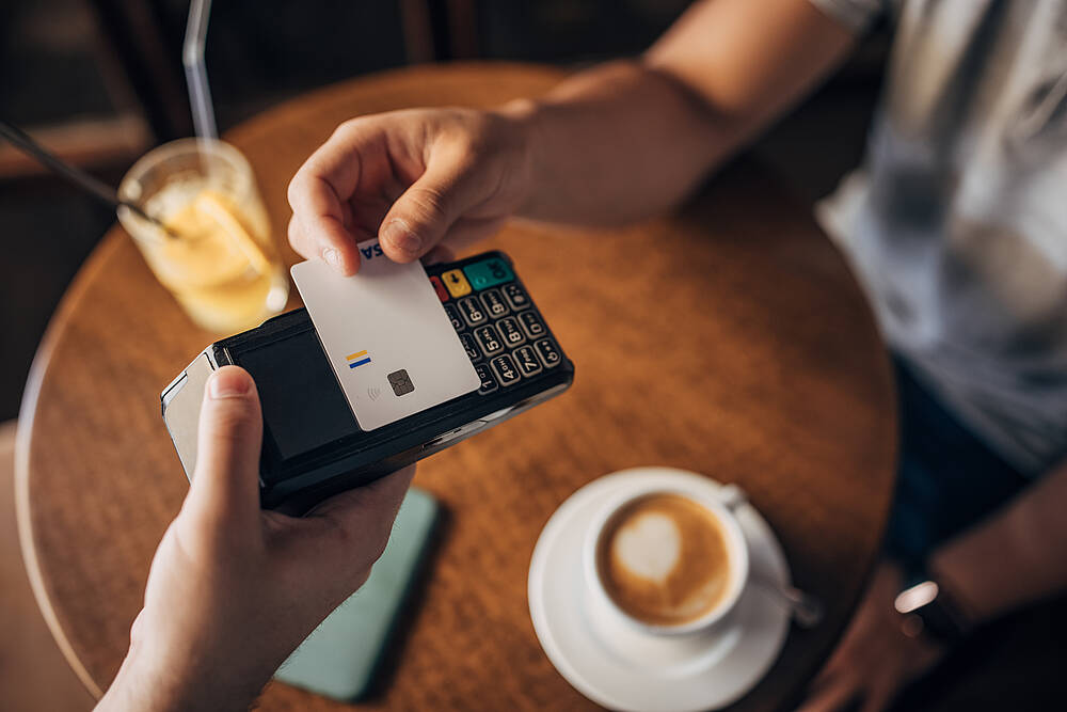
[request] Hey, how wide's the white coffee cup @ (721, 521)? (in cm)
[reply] I'd estimate 8.7cm.
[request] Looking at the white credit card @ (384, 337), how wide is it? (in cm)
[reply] Around 5.4cm, I'd say.
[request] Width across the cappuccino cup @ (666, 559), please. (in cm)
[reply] About 8.8cm across.
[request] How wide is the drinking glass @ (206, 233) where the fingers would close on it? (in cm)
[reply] That'd be about 7.8cm.
